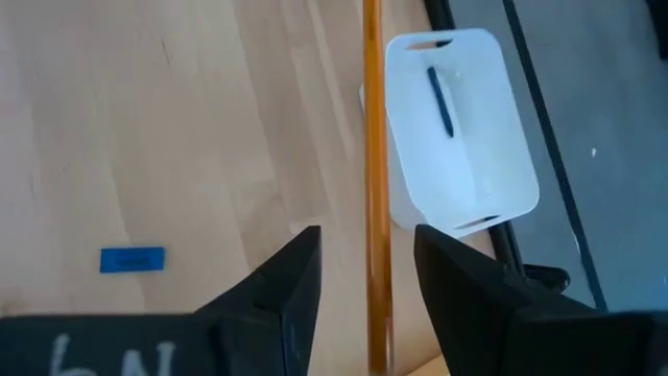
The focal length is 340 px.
The side of the gripper that the wider white plastic bin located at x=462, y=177 is on is the right.
The remaining forward travel before the fingers are even with the wider white plastic bin is 12 inches.
